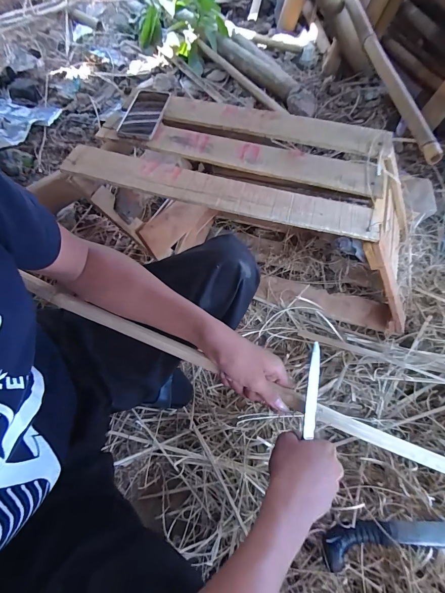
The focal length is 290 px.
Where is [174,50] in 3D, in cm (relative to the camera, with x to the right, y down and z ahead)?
(-20.4, -104.2, 123.2)

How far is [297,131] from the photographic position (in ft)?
2.024

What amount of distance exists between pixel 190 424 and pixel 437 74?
1528 millimetres

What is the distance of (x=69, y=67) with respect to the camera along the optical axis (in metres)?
1.171

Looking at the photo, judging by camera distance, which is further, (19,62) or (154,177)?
(19,62)

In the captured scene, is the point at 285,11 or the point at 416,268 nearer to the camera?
the point at 416,268

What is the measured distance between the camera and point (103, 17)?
1.302 m

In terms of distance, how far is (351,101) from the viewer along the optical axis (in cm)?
117.8

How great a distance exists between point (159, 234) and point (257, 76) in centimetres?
84.7

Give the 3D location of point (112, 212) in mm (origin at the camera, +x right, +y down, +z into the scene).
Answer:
(-239, -183, 634)

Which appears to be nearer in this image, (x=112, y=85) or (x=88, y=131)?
(x=88, y=131)

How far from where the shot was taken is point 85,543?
327 millimetres

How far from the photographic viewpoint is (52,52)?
1188mm

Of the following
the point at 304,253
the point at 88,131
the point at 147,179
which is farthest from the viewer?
the point at 88,131

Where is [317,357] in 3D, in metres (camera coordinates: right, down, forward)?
(0.126, 0.082, 0.387)

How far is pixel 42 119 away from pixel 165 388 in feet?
3.376

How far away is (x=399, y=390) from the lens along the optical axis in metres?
0.689

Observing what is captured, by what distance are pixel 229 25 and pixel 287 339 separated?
4.534 ft

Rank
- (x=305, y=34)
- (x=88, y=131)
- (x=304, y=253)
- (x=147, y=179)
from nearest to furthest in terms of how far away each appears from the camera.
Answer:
(x=147, y=179) → (x=304, y=253) → (x=88, y=131) → (x=305, y=34)

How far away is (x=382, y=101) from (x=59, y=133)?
124.5 cm

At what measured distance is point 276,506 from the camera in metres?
0.289

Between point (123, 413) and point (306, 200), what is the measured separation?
586 millimetres

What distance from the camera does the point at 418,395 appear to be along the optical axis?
27.17 inches
